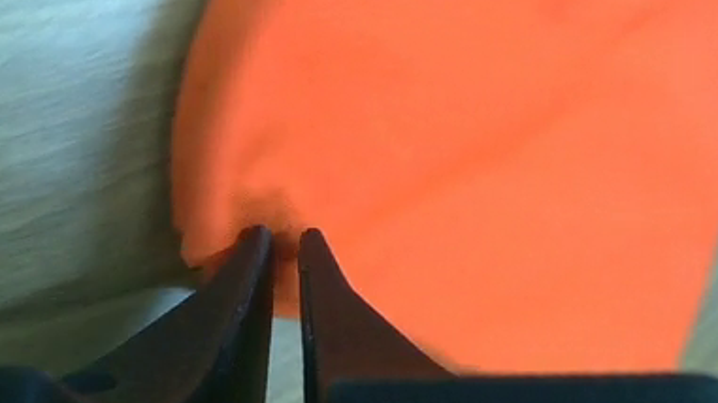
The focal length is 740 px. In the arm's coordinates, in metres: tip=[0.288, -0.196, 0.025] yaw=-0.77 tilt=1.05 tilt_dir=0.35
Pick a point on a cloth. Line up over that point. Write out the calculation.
Cloth: at (479, 59)
Spot straight below the gripper: (230, 228)
Offset right in the image ≈ 0.055 m
Offset up in the image ≈ 0.039 m
Image right, in the arm's axes = (cos(yaw), sin(yaw)) = (cos(-0.77), sin(-0.77)) = (0.718, -0.696)
Image up, in the arm's axes = (-sin(yaw), cos(yaw)) = (0.696, 0.718)
Move = offset right · image right + offset up · image up = 0.055 · (0.718, -0.696) + 0.039 · (0.696, 0.718) = (0.067, -0.010) m
Goal = tip + move = (0.288, -0.196) + (0.067, -0.010) = (0.355, -0.206) m
Length of the move = √(0.067² + (-0.010)²) = 0.068 m
Lined up to begin with (within 0.02 m)? 0.068 ≥ 0.02, so no
